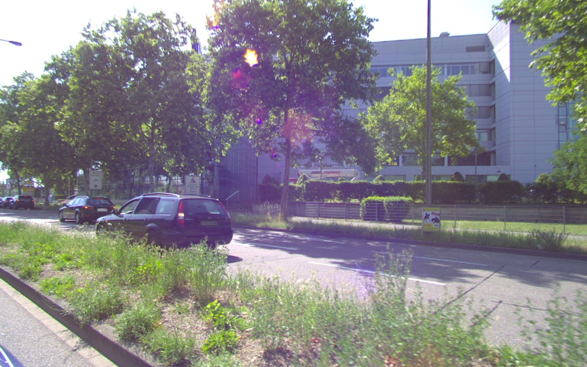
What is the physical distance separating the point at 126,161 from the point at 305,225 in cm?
3113

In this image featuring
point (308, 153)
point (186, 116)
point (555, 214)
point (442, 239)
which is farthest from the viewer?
point (555, 214)

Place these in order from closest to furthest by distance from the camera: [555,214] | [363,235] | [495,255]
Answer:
[495,255]
[363,235]
[555,214]

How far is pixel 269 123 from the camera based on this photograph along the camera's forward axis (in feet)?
71.9

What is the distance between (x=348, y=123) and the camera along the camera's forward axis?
708 inches

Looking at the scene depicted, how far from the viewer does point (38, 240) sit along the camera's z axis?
7.82 metres

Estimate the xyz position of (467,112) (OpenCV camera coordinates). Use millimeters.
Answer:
(17513, -6921, 35807)

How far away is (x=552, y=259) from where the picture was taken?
965 centimetres

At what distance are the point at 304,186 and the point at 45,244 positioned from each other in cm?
2341

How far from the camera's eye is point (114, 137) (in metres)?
29.8

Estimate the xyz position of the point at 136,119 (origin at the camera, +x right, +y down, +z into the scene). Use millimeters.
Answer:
(-10919, -4294, 24316)

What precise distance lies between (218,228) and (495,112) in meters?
61.5

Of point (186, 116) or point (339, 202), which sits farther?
point (339, 202)

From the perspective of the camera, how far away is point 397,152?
33639mm

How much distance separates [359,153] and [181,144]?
50.2 ft

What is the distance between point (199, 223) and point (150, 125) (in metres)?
23.9

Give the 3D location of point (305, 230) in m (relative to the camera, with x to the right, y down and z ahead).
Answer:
(0.57, 2.08, 16.02)

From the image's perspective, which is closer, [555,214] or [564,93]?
[564,93]

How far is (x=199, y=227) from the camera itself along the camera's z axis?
705 centimetres

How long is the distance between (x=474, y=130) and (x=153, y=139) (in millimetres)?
32354

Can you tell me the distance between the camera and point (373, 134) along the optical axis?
60.0ft

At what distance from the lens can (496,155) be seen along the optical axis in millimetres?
57000

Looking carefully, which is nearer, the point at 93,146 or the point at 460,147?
the point at 93,146
